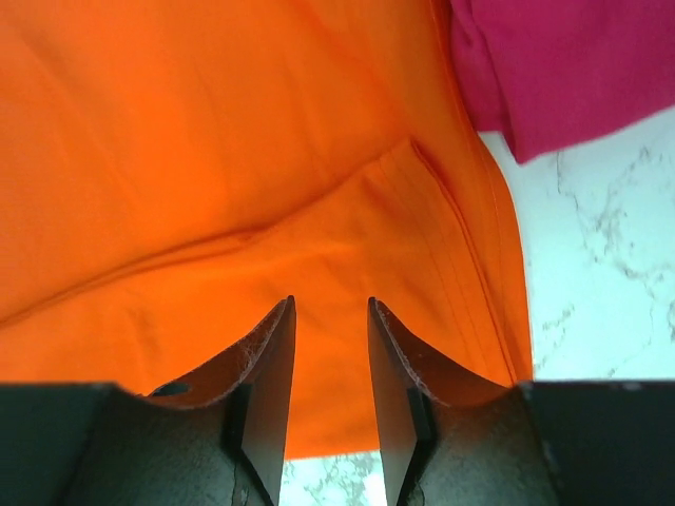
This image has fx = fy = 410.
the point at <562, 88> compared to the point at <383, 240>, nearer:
The point at <562, 88>.
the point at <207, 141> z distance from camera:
20 centimetres.
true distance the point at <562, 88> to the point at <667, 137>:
6 centimetres.
